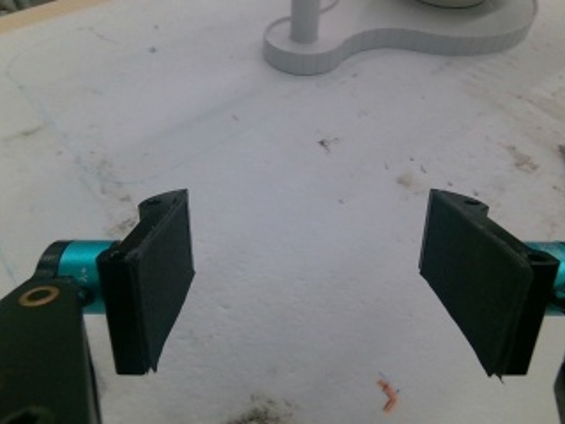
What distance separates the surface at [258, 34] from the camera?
30.4 centimetres

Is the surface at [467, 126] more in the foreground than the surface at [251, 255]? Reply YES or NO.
NO

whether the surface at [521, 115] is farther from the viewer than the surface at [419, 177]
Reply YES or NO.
YES

